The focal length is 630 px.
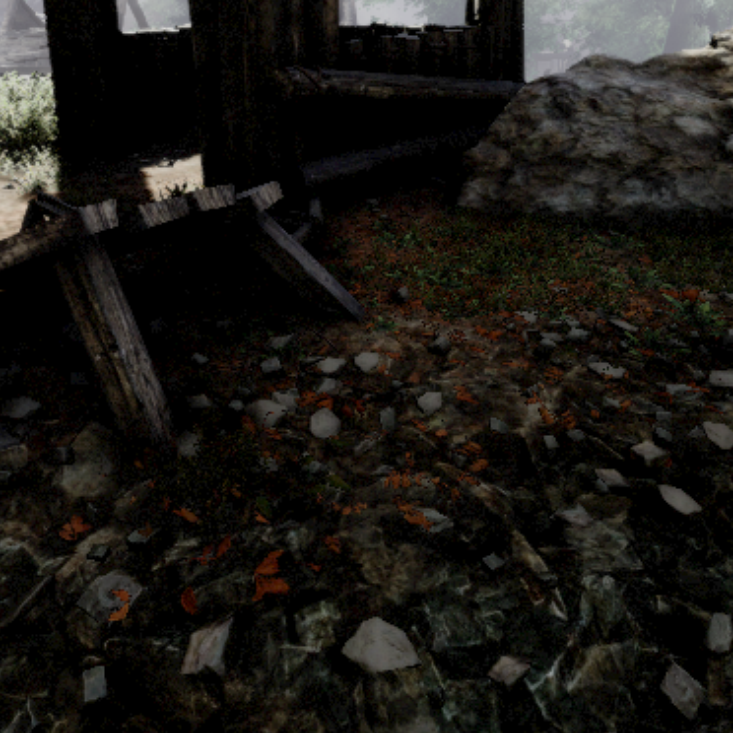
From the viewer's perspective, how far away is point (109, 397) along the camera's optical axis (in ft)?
7.14

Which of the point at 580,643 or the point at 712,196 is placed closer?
the point at 580,643

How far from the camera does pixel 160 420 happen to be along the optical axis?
223 centimetres

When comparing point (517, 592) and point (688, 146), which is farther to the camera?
point (688, 146)

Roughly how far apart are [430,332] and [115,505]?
1.58 meters

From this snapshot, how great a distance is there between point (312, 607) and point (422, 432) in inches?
31.5

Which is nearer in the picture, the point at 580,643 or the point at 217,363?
the point at 580,643

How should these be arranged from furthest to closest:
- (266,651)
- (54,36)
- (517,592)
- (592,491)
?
(54,36) > (592,491) > (517,592) > (266,651)

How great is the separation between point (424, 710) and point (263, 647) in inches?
16.8

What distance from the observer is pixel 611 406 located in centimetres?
228

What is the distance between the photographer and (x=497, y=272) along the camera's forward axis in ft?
11.2

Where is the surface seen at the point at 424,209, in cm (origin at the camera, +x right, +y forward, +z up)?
(42, 466, 118)

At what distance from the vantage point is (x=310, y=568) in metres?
1.82

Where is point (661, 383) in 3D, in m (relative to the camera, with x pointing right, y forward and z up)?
(1.17, 2.70, -0.05)

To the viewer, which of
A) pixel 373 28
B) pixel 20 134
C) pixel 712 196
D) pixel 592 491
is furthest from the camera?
pixel 373 28

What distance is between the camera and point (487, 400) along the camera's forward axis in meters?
2.56

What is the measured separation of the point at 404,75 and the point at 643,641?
4.41 m

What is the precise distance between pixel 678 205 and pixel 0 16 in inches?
1850

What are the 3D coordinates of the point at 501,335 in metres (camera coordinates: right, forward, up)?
(0.61, 3.02, 0.16)

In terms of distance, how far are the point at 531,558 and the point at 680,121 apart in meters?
3.91

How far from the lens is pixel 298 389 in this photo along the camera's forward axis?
260 centimetres

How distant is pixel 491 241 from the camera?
12.5ft

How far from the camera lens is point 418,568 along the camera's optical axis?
1.93m
